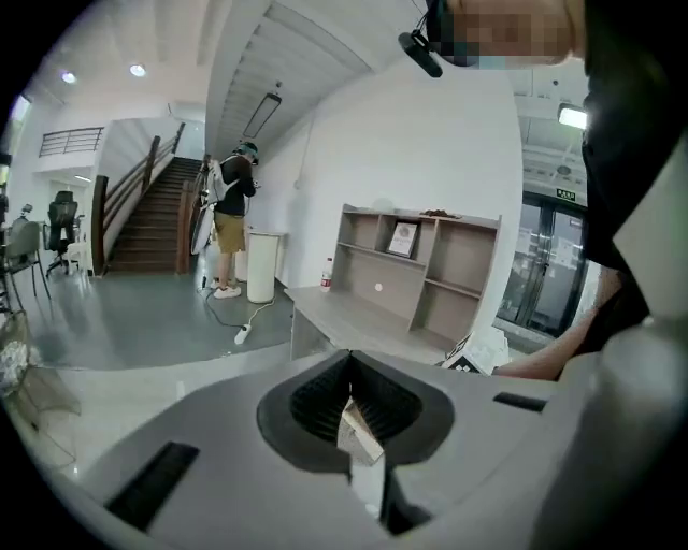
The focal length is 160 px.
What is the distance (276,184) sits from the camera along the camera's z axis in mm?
2157

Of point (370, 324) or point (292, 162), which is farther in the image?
point (292, 162)

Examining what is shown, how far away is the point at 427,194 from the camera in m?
0.766

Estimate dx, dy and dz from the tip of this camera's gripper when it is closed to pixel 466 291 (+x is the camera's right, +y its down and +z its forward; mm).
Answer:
(480, 23, 456)

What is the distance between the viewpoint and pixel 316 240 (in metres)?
1.455

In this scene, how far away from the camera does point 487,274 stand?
503mm

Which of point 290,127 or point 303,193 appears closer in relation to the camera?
point 303,193

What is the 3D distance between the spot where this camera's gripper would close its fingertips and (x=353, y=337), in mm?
554

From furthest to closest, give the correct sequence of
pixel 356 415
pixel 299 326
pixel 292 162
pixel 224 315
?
pixel 292 162
pixel 224 315
pixel 299 326
pixel 356 415

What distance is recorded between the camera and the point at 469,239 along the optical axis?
638 millimetres

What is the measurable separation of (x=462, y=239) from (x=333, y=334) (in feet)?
2.390

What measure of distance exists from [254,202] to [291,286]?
239.3cm

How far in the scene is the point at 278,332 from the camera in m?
1.186

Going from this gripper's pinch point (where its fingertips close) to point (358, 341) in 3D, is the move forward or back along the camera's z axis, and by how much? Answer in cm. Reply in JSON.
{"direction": "forward", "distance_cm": 49.5}

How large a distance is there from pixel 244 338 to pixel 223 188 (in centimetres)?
126.0

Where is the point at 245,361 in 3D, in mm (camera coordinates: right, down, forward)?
(-658, 587, 892)

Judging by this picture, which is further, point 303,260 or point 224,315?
point 303,260

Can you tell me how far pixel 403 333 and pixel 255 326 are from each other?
111.5 centimetres

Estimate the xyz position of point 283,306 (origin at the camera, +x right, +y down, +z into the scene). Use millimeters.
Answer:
(-645, 353, 1602)

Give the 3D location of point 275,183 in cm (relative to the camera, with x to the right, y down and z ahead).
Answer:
(-106.8, -137.7, 218.7)

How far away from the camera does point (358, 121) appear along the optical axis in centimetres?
105.6

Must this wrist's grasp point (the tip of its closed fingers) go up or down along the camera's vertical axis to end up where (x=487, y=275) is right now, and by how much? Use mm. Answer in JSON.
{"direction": "up", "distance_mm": 43}

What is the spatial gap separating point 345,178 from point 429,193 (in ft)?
2.278

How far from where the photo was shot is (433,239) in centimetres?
64.0

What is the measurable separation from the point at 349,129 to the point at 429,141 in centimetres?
77.8

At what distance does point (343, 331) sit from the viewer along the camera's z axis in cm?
65.5

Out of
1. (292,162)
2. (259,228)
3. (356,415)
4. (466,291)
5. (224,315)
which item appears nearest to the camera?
(356,415)
